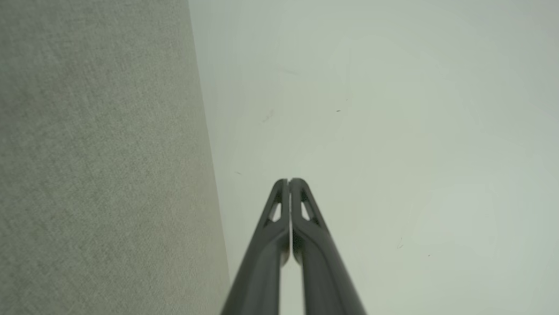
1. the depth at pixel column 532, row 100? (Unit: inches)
21 in
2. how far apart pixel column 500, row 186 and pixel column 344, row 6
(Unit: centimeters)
56 cm
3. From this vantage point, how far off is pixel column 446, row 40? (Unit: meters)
0.50 m
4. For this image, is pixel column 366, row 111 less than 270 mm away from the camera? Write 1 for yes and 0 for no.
0
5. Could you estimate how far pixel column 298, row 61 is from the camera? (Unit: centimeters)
54 cm
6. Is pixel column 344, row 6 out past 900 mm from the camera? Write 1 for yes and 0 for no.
0
